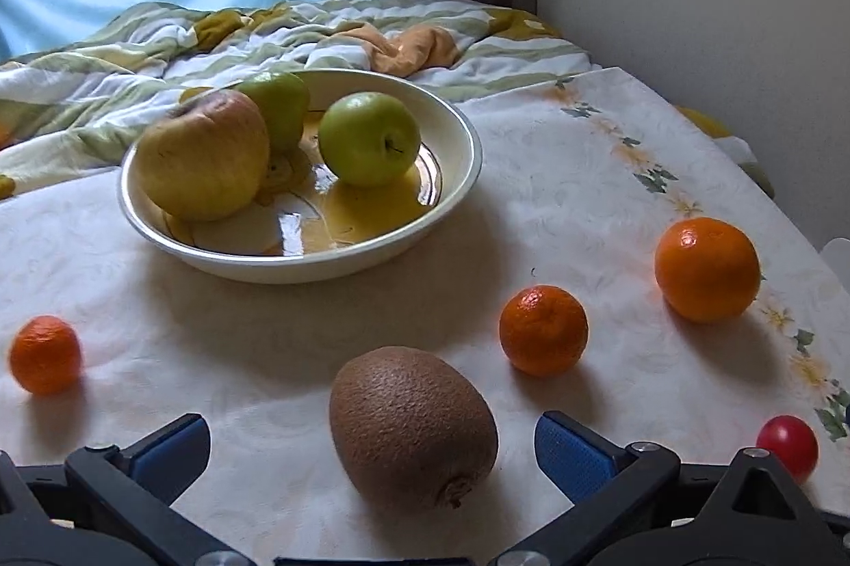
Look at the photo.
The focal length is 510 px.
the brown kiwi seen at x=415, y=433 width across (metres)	0.05
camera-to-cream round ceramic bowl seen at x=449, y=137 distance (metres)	0.28
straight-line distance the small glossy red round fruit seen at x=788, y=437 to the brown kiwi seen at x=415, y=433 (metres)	0.16
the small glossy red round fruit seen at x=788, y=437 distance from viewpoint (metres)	0.15
